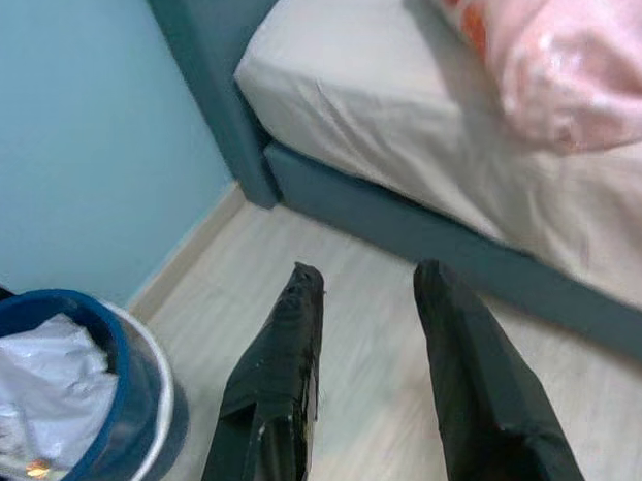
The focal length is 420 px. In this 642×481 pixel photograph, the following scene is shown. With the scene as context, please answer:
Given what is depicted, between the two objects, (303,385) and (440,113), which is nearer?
(303,385)

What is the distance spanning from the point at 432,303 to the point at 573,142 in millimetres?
412

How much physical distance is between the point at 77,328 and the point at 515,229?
61.8 cm

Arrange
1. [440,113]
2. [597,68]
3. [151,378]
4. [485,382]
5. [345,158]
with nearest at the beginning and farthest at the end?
[485,382] < [597,68] < [440,113] < [151,378] < [345,158]

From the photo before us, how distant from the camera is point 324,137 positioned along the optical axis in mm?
691

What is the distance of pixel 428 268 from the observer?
0.099 meters

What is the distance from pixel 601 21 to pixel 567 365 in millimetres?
561

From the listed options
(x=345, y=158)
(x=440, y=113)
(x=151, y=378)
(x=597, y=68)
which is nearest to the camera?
(x=597, y=68)

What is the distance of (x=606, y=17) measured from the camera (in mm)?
345

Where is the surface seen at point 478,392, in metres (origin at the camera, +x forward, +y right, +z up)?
(0.065, 0.025, -0.024)

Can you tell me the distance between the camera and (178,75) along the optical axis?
0.665 metres

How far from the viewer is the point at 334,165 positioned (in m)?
0.731

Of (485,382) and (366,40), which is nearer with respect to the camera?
(485,382)

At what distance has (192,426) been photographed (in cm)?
74.4

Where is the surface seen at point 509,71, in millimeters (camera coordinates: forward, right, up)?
(421, 191, 171)

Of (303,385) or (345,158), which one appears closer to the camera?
(303,385)

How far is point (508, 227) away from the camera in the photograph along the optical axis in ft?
1.839

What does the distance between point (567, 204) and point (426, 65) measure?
0.236m

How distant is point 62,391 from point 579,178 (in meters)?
0.674

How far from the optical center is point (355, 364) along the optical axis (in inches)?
29.66

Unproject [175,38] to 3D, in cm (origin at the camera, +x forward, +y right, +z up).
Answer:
(63.0, -21.6, 30.2)

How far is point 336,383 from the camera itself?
74.3cm

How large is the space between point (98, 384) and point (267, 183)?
0.519 meters
